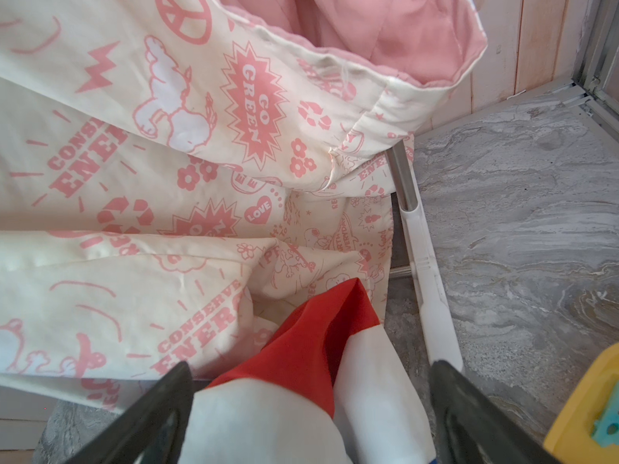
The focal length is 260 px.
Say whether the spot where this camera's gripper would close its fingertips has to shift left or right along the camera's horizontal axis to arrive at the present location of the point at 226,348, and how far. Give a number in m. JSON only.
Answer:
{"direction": "left", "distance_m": 0.053}

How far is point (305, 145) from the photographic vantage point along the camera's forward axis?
238 mm

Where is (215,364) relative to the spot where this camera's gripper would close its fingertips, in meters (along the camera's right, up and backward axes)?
(-0.059, -0.025, -0.062)

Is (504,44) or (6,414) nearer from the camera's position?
(504,44)

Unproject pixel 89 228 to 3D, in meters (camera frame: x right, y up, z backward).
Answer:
(-0.133, 0.002, -0.160)

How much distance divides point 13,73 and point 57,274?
8.1 cm

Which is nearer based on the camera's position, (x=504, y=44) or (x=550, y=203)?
(x=550, y=203)

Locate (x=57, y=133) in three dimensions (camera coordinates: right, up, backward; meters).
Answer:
(-0.128, 0.047, -0.133)

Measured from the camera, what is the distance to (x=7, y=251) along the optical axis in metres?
0.113

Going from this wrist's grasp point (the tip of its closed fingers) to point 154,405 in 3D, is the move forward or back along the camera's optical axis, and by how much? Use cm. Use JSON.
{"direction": "back", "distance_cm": 2.1}

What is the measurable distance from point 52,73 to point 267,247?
145 millimetres

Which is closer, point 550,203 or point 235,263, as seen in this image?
point 235,263

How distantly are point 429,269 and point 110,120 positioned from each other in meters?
0.325

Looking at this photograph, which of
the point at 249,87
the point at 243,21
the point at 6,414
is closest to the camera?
the point at 243,21

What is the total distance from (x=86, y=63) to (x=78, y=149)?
0.041 metres

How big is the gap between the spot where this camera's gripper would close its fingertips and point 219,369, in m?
0.092

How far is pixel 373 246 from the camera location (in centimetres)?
39.1

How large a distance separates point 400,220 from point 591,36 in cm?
36.2

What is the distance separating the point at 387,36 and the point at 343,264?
0.699 ft

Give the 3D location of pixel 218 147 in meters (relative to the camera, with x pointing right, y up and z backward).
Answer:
(-0.061, 0.053, -0.174)

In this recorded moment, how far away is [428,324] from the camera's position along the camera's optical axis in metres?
0.288

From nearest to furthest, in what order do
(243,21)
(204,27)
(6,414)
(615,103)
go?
(243,21)
(204,27)
(615,103)
(6,414)

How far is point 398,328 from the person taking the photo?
344 millimetres

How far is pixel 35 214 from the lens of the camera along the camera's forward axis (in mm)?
139

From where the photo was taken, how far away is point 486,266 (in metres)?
0.329

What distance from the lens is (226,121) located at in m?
0.177

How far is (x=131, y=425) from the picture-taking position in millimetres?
67
